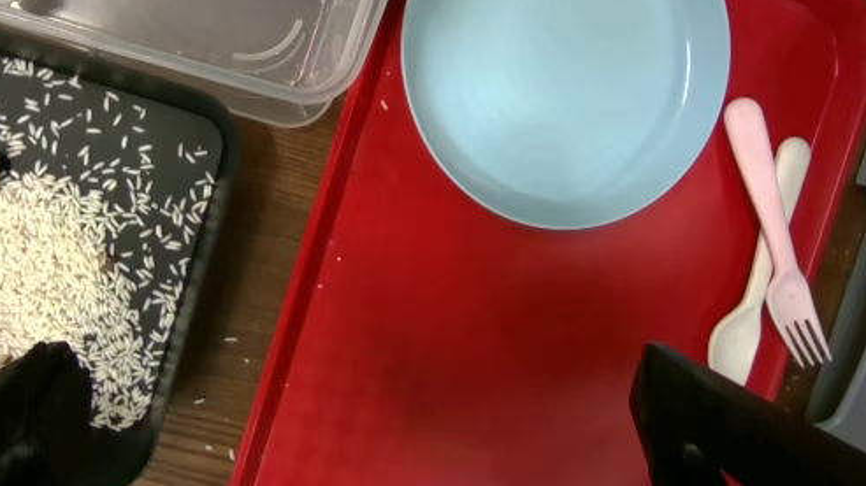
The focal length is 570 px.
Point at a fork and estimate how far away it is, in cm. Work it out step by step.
Position in the image: (791, 307)
Opposite edges: (734, 100), (809, 365)
Span in the image = √((809 - 734)² + (365 - 100)²) = 275 px
Actual span ≈ 16.4 cm
Depth = focal length × actual span / span in the image = 570 × 16.4 / 275 = 34.0 cm
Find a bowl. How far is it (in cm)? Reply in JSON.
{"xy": [568, 32], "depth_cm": 31.2}
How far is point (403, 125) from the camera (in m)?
0.301
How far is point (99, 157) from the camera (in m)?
0.274
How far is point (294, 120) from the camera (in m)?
0.288
